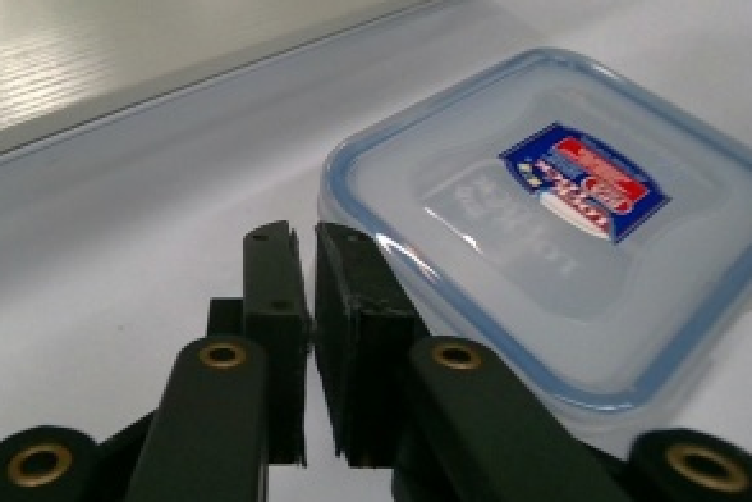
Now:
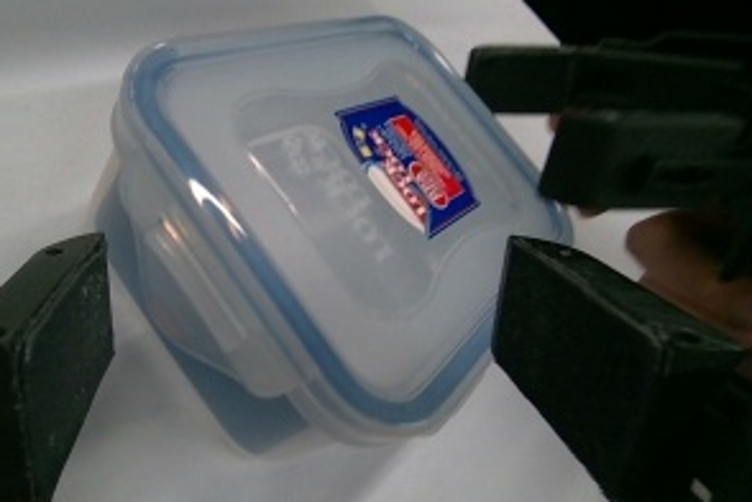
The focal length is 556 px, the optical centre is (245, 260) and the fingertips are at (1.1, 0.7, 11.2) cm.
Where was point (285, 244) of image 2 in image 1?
[474, 277]
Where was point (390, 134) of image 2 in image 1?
[556, 159]
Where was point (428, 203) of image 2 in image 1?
[609, 212]
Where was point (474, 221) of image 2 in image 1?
[666, 217]
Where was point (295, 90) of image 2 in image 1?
[458, 147]
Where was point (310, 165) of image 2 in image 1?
[484, 207]
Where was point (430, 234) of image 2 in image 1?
[617, 239]
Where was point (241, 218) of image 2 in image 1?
[433, 264]
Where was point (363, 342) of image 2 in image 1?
[565, 346]
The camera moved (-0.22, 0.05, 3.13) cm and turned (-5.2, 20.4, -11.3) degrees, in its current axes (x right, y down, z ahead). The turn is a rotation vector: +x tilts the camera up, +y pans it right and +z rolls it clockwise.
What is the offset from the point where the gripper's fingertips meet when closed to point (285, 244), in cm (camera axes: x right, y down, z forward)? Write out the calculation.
Match in image 1: (474, 277)
Lens distortion: small, but the shift is too small to rely on once the turn is undone
Depth by eye ≈ 9.6 cm
Right of the camera = (x - centre x) × depth / focal length = (285 - 245) × 9.6 / 556 = 0.7 cm
Down from the camera = (y - centre y) × depth / focal length = (244 - 260) × 9.6 / 556 = -0.3 cm
From the fingertips = (right, down, depth) - fingertips = (0.7, -0.3, 9.6) - (1.1, 0.7, 11.2) = (-0.4, -1.0, -1.6) cm
Between the fingers? maybe
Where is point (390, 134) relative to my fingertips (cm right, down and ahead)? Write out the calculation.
Match in image 1: (556, 159)
Lens distortion: small, but the shift is too small to rely on once the turn is undone
Depth by eye ≈ 13.1 cm
Right of the camera = (x - centre x) × depth / focal length = (390 - 245) × 13.1 / 556 = 3.4 cm
Down from the camera = (y - centre y) × depth / focal length = (134 - 260) × 13.1 / 556 = -3.0 cm
From the fingertips = (right, down, depth) - fingertips = (3.4, -3.0, 13.1) - (1.1, 0.7, 11.2) = (2.3, -3.7, 1.9) cm
Between the fingers? no
